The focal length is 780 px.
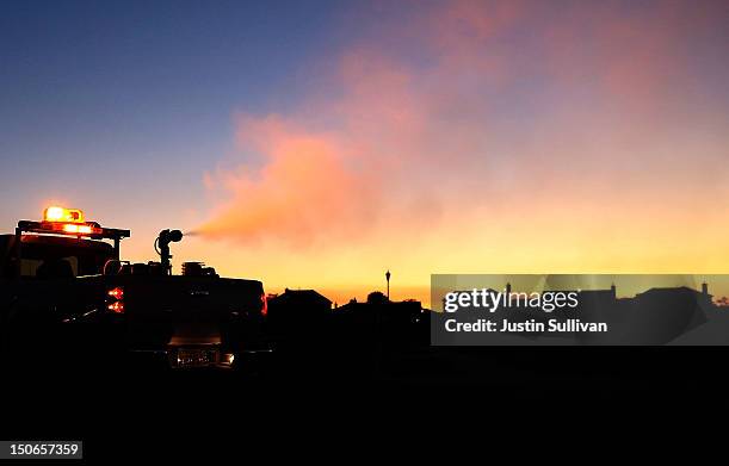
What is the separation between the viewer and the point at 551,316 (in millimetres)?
69993

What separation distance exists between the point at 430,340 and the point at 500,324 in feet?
89.5

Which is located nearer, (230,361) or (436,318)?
(230,361)

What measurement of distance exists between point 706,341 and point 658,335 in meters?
12.4

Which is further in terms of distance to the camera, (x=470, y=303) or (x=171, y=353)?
(x=470, y=303)

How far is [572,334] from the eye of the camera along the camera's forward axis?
68243 mm

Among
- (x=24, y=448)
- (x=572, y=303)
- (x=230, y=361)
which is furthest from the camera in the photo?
(x=572, y=303)

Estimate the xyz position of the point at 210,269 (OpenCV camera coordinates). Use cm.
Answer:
(-177, 43, 901)

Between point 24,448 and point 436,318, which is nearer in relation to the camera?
point 24,448

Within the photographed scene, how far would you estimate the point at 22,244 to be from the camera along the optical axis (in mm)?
10832

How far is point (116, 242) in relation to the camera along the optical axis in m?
12.5

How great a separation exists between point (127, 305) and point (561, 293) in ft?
222

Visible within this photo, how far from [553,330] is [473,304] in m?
7.29

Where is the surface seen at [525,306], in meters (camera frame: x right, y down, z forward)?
(14.50, 6.66, 70.49)

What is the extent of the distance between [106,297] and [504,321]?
7230cm

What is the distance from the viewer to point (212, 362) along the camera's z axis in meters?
7.69

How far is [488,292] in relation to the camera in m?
74.2

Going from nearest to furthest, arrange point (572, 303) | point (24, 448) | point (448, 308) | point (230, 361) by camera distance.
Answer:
point (24, 448)
point (230, 361)
point (448, 308)
point (572, 303)

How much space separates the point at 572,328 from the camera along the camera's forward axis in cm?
7337

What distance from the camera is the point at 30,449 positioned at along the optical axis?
21.3ft

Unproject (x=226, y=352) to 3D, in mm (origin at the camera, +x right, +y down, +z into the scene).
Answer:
(-1379, 1188, 7807)

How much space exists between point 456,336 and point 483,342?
10.1 metres

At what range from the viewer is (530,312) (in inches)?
2761
